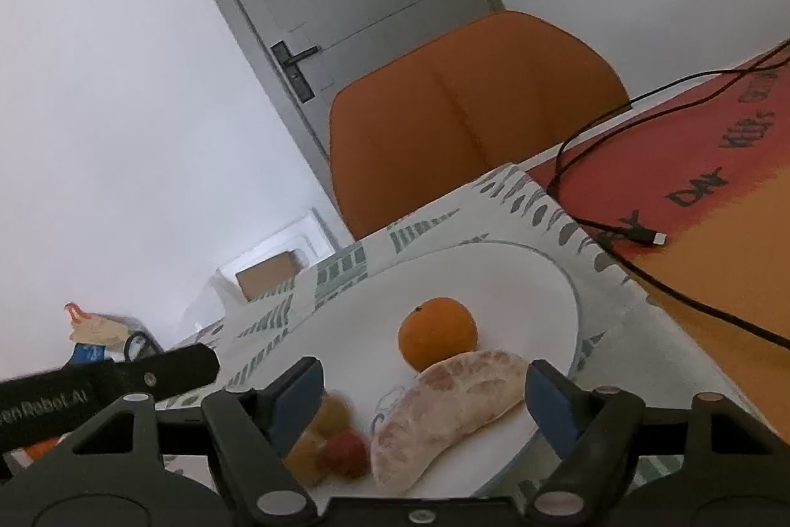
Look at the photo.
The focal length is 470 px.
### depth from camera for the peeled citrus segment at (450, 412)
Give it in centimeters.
20.7 centimeters

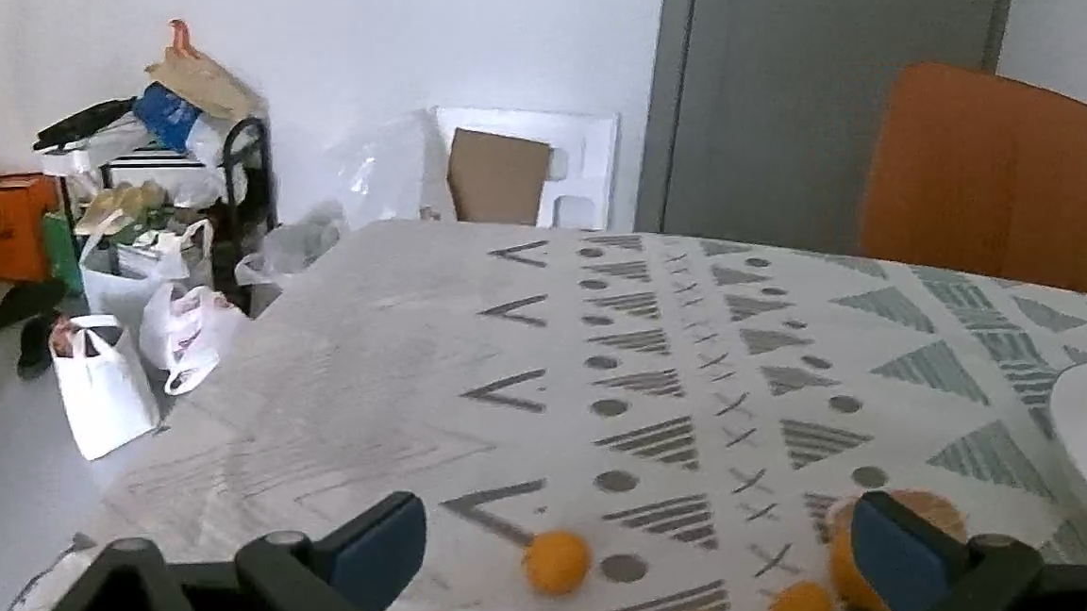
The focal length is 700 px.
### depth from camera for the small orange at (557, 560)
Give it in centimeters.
25.1 centimeters

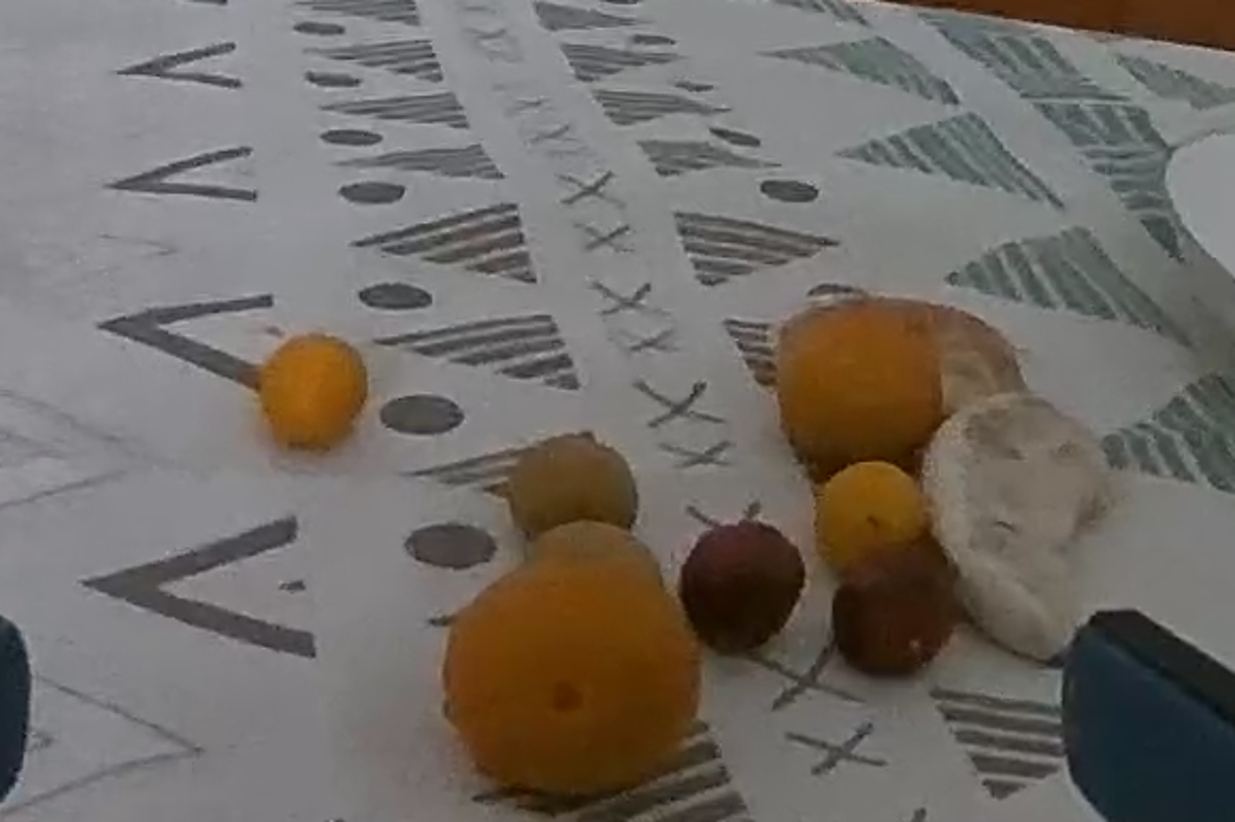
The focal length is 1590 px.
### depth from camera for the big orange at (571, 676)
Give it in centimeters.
25.8 centimeters

